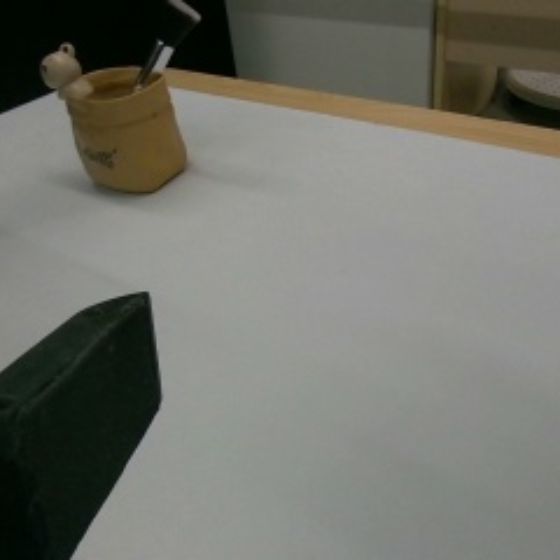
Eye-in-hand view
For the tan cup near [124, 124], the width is 7.9 cm.
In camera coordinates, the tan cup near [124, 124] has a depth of 36.5 cm.
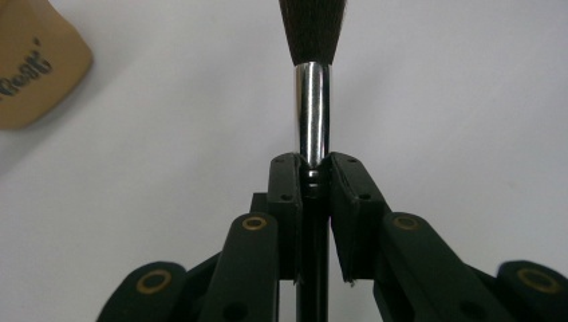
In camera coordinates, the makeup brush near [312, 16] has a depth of 8.5 cm.
